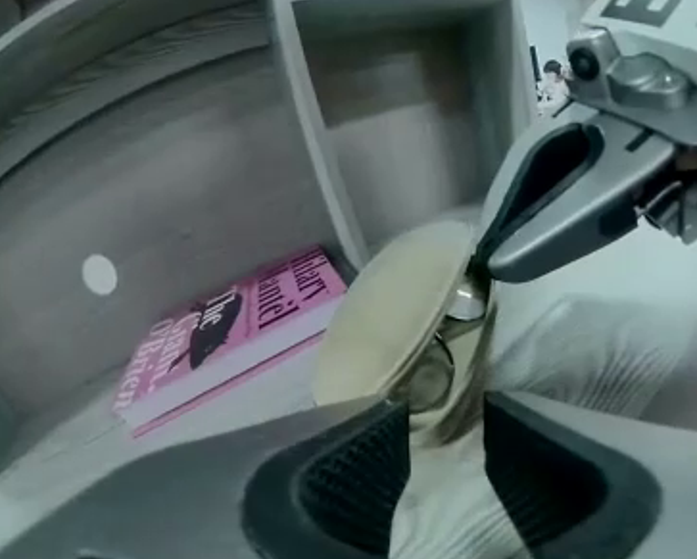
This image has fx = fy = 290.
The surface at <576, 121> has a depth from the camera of 0.10m.
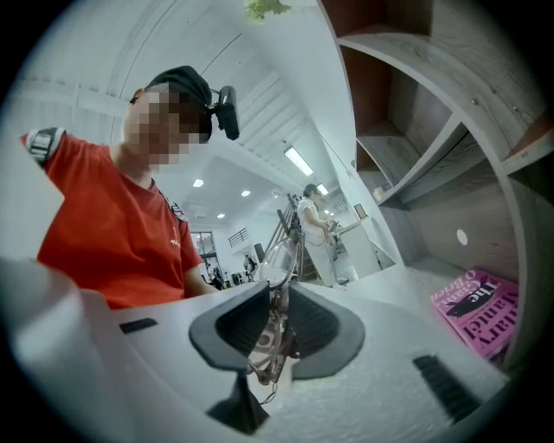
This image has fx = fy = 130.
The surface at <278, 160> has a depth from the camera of 2.83m.
